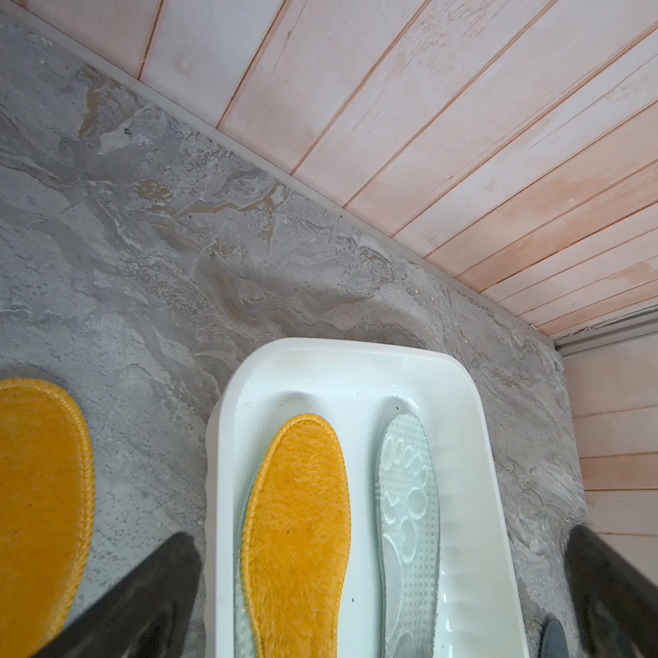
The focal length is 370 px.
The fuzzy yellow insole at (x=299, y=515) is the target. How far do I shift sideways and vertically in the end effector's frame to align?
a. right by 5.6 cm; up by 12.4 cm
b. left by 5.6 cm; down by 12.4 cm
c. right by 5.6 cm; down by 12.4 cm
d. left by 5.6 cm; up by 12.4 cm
b.
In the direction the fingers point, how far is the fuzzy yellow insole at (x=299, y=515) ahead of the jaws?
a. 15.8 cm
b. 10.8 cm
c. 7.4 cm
b.
